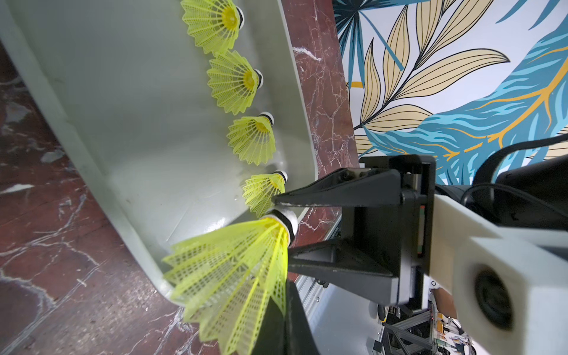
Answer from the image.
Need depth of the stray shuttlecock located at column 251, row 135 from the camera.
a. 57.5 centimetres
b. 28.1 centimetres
b
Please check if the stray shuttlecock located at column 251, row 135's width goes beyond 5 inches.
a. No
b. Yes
a
